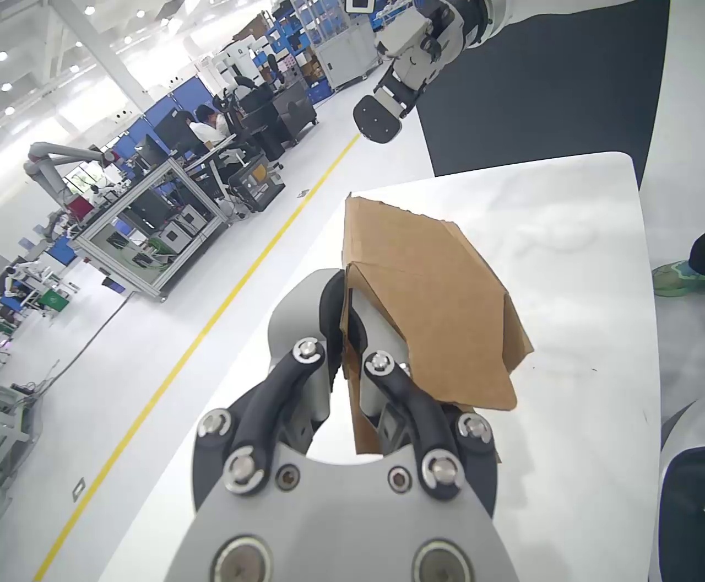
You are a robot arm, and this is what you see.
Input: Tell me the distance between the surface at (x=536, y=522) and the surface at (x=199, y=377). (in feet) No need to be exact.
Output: Approx. 6ft.
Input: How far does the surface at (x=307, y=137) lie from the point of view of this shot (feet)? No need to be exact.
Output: Approx. 13ft.
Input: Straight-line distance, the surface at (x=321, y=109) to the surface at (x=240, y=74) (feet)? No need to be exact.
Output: Approx. 5ft.
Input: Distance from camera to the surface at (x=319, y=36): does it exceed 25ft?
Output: No.
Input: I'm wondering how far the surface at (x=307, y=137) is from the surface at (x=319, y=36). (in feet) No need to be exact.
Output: Approx. 8ft.
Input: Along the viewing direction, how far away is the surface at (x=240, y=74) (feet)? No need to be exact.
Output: Approx. 12ft.
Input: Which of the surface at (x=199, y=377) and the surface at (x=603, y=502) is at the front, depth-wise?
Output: The surface at (x=603, y=502).
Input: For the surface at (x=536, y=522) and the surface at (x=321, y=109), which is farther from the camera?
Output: The surface at (x=321, y=109).
